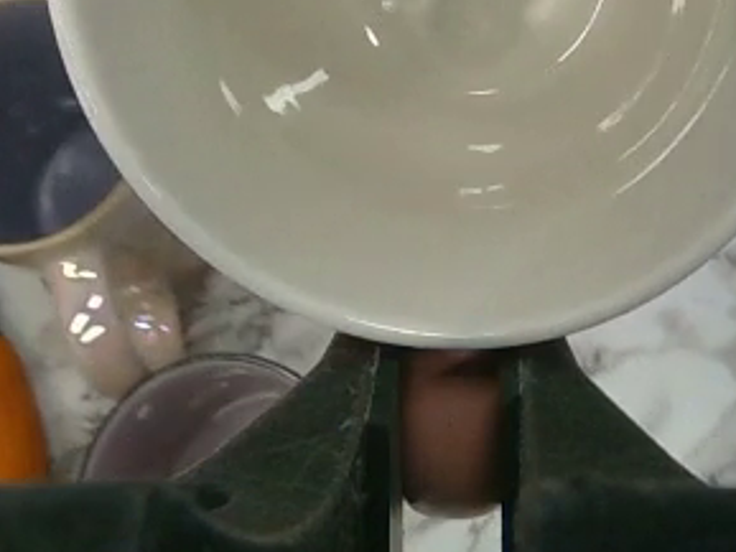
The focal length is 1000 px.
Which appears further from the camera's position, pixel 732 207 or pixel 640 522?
pixel 732 207

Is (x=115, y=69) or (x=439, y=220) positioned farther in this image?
(x=439, y=220)

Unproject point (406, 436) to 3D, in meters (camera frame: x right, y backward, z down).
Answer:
(0.004, -0.106, 0.016)

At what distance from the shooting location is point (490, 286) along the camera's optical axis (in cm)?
11.1

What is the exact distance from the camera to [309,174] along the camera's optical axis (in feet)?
0.408

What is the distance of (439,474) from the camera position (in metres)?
0.113

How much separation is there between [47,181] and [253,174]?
31.3cm

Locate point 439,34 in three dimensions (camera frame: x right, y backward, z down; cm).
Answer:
(1.0, -13.9, -3.4)

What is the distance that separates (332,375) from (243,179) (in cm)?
2.4

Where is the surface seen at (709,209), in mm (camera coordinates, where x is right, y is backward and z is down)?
(37, -103, -7)

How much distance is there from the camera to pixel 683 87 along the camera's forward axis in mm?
117

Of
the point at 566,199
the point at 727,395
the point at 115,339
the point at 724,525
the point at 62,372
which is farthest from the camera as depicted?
the point at 62,372

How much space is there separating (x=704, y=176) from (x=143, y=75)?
0.202 ft

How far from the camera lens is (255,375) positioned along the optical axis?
13.32 inches

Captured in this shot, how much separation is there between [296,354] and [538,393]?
1.058 feet

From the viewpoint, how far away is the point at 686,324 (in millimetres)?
403

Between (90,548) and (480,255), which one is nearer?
(90,548)

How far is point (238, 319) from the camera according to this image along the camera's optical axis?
0.425 meters

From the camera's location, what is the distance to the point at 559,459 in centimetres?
8.5

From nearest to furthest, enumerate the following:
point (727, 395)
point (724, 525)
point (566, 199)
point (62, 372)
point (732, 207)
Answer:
point (724, 525) < point (732, 207) < point (566, 199) < point (727, 395) < point (62, 372)

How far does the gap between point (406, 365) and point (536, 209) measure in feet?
0.086

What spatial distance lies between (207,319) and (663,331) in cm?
18.7

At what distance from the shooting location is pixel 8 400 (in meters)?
0.409
